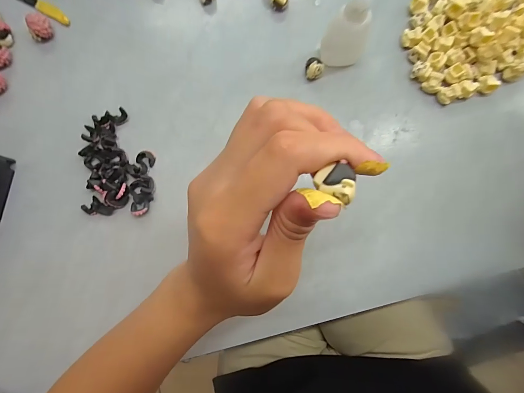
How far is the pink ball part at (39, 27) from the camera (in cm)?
25.1
